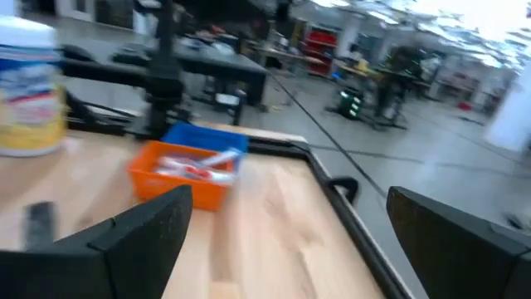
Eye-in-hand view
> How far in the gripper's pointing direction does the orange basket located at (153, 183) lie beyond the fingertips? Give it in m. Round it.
0.26 m.
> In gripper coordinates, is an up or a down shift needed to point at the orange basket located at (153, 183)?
Down.
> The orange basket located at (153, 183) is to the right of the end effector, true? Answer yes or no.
No
